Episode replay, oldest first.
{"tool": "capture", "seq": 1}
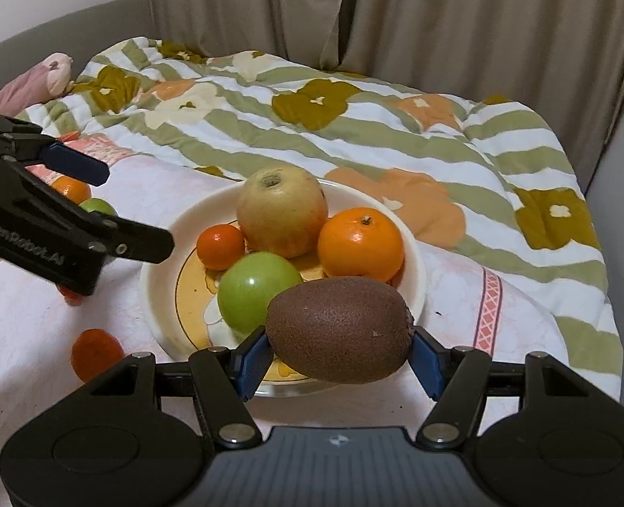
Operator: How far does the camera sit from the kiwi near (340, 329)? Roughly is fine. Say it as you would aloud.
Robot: twelve centimetres
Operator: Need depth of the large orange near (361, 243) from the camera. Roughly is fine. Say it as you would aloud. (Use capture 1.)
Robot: twenty-three centimetres
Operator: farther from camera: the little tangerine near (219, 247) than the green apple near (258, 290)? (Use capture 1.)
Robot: yes
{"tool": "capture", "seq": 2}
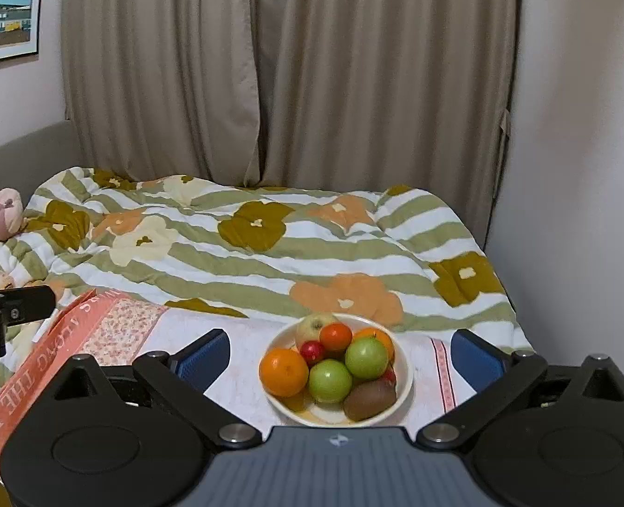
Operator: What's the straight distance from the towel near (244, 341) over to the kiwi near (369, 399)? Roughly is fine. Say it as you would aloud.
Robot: twenty-two centimetres
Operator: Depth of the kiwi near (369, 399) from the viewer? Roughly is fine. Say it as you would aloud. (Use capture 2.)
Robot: thirty-seven centimetres
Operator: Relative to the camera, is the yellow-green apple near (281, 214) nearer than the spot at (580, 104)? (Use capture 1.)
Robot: yes
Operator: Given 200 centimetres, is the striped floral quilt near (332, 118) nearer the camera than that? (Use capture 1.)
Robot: yes
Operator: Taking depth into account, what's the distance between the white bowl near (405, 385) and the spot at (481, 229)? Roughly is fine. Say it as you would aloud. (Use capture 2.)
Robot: one hundred twenty-eight centimetres
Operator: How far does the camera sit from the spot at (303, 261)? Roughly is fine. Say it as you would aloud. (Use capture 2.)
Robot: one hundred one centimetres
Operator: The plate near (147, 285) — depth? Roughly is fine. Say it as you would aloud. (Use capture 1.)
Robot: twenty-two centimetres
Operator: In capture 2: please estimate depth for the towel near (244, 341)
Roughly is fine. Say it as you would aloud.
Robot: fifty-one centimetres
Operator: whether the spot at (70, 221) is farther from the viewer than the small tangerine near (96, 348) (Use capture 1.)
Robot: no
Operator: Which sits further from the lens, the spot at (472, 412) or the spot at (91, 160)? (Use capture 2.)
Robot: the spot at (91, 160)
